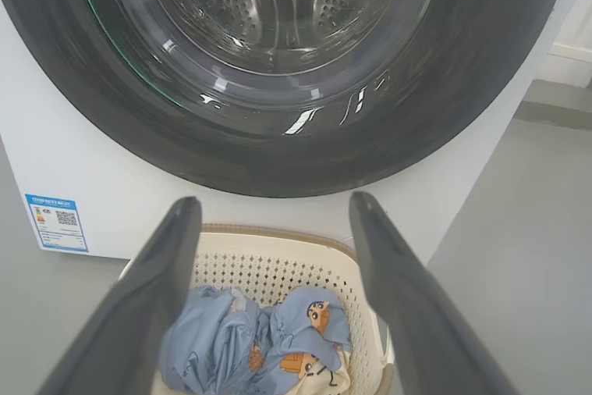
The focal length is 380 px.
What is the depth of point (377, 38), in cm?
40.8
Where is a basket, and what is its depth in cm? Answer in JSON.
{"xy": [271, 254], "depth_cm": 54.4}
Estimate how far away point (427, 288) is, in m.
0.075
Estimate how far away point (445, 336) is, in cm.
6.6
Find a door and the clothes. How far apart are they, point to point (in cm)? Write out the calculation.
Door: pixel (473, 59), depth ≈ 35.7 cm
Clothes: pixel (255, 347), depth ≈ 47.4 cm
Gap across the image ≈ 39.0 cm
Depth gap = 47.4 − 35.7 = 11.7 cm
Total distance = √(gap across the image² + depth gap²) = √(39.0² + 11.7²) = 40.7 cm
